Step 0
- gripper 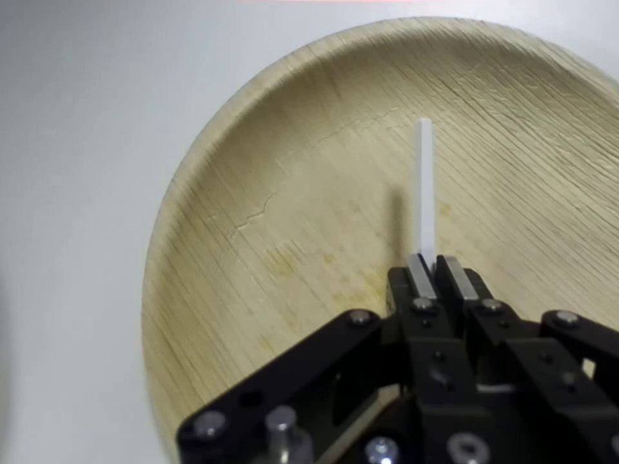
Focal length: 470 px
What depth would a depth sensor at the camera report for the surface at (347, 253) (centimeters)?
~21.3cm
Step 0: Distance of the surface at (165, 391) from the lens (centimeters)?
~19.4cm
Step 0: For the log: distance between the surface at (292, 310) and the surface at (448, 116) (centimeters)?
~11.3cm
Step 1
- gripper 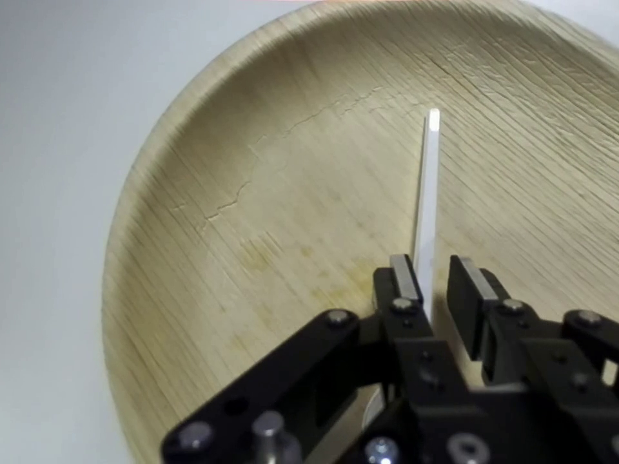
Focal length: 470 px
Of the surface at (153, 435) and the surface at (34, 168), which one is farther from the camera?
the surface at (34, 168)
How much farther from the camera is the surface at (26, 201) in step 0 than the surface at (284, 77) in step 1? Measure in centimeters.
5.6cm
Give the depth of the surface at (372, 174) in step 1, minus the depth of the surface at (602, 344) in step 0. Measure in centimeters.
8.9cm
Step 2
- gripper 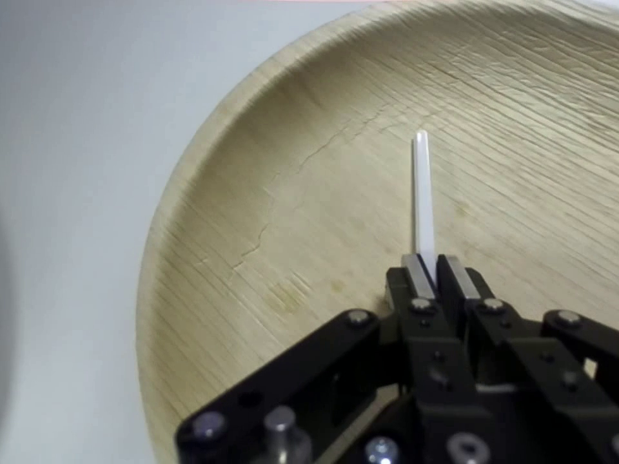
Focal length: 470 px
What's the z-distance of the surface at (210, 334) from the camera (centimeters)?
~18.2cm
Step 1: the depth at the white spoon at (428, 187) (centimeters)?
~19.3cm
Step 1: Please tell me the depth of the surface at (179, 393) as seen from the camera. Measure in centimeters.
~18.8cm
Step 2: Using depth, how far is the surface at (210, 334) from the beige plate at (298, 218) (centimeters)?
~5.5cm
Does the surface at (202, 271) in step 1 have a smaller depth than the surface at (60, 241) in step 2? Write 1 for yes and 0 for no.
1
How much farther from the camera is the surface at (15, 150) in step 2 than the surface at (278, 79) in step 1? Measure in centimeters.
5.1cm
